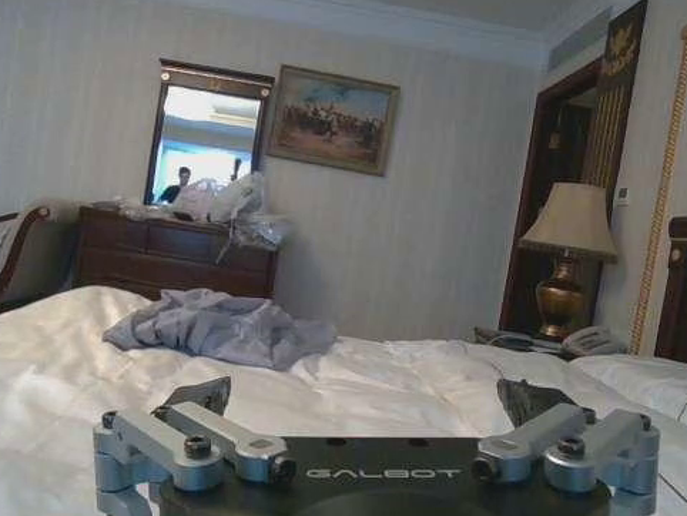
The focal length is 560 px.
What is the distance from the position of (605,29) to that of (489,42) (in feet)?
3.093

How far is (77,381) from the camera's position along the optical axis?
875 millimetres

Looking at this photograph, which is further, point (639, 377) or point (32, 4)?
point (32, 4)

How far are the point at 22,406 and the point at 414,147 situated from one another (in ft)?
10.975

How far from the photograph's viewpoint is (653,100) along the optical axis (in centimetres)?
248.6

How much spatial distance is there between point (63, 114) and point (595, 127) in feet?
10.676

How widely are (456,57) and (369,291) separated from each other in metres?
1.709

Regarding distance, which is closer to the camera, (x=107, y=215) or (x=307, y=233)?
(x=107, y=215)

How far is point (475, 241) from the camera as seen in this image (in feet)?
12.755

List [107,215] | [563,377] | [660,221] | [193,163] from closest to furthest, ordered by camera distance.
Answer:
[563,377] < [660,221] < [107,215] < [193,163]

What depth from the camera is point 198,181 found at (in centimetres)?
347.8

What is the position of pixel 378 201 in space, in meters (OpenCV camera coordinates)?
(0.237, -0.384, 3.828)

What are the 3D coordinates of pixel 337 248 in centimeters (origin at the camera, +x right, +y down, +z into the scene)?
(-4.5, -6.3, 382.0)

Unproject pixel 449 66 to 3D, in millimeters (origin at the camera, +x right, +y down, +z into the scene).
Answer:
(725, -1312, 3825)

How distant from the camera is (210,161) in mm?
3691

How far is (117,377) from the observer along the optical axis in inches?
37.52

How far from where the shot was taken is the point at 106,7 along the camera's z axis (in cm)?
363.6

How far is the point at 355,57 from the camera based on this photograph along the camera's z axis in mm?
3776

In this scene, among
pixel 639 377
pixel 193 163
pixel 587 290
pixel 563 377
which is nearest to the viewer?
pixel 563 377

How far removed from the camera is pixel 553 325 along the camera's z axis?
258.4cm

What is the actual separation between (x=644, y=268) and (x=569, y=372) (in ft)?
3.754

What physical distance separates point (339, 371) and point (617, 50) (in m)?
2.430

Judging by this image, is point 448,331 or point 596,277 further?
point 448,331
